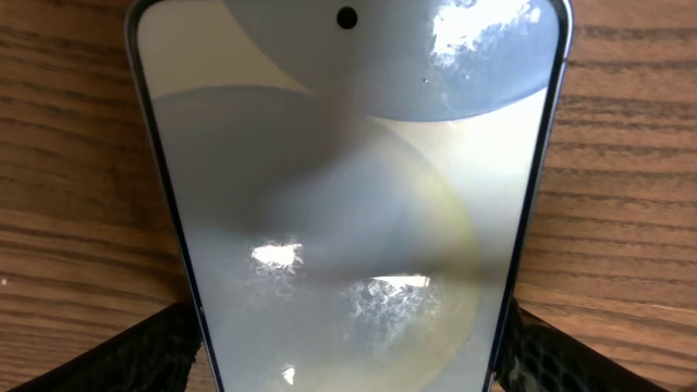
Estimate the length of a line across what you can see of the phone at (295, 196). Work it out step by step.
True size ≈ 7.5 cm
Edge pixels: (166, 196), (534, 196)
Size in pixels = 534 - 166 = 368 px
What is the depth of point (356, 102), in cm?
6.3
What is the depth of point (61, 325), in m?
0.10
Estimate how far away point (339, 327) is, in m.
0.08
